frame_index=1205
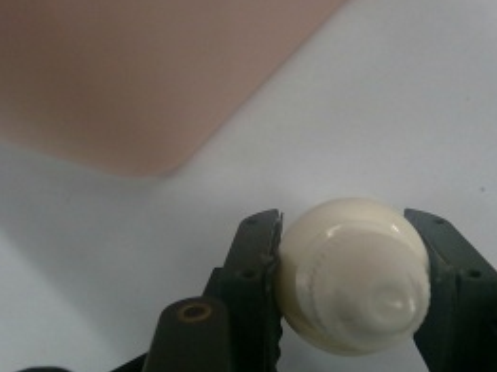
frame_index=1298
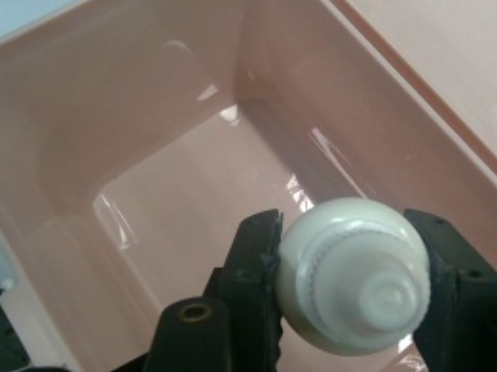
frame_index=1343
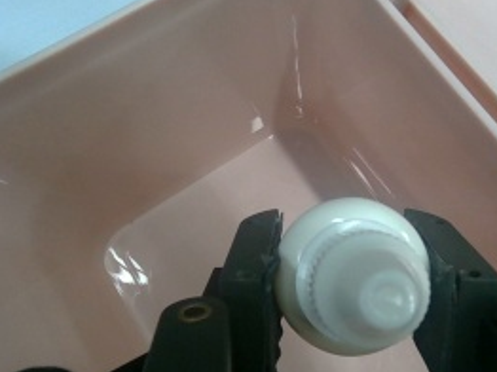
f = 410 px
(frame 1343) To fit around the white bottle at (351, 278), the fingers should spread 2.9 centimeters.
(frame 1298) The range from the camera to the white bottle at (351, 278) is 7.4 centimeters.
